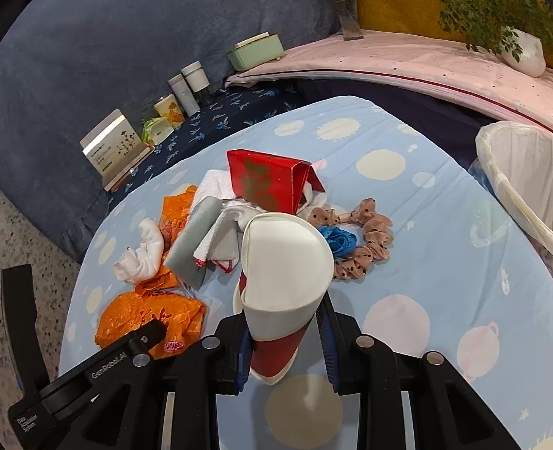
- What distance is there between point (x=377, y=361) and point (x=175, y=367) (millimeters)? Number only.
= 68
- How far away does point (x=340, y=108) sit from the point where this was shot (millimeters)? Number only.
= 348
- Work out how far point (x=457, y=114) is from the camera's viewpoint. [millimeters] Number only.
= 358
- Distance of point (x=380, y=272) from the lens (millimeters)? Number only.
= 157
